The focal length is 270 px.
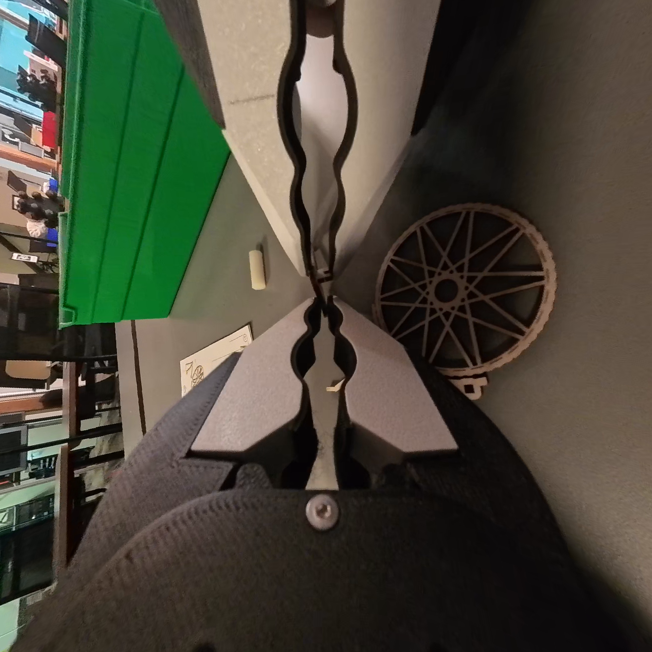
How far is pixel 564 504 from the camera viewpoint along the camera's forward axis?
0.278 ft

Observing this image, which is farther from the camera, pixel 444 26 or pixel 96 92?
pixel 96 92

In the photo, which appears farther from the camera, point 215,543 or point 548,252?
point 548,252

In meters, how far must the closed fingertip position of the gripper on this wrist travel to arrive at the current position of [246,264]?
0.103

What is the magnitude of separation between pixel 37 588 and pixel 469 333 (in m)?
3.483

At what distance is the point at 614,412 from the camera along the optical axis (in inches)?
3.06

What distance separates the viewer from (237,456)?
63 millimetres

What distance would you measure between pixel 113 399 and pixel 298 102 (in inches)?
215.08

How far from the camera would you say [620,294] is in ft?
0.255

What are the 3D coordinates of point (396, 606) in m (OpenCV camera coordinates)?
(0.010, 0.041, 0.040)

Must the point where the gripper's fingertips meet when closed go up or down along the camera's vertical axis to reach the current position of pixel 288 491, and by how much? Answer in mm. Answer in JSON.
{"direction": "down", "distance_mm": 47}

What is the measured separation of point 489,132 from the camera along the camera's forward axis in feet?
0.334

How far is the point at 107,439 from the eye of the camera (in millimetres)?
4770

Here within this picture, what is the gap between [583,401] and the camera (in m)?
0.083

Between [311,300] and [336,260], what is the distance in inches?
0.83

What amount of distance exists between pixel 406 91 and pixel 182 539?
12.2 cm

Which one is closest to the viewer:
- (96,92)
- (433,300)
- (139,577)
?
(139,577)

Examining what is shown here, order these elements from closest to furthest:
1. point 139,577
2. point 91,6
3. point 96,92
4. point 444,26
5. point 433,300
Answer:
point 139,577
point 444,26
point 433,300
point 91,6
point 96,92

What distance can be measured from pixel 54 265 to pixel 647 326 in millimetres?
6543

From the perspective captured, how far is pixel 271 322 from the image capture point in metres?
0.197

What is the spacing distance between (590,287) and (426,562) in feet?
0.291

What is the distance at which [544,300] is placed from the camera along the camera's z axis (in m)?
0.087

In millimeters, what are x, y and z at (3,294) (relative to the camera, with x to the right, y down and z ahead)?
(-1750, -172, 1483)

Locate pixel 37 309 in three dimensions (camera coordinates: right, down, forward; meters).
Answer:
(-1.671, -0.097, 1.585)

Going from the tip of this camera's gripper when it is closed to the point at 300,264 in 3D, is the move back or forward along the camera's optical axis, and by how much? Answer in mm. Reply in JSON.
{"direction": "back", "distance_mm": 27}

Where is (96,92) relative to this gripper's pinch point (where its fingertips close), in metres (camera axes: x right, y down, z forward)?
(-0.146, -0.133, 0.022)
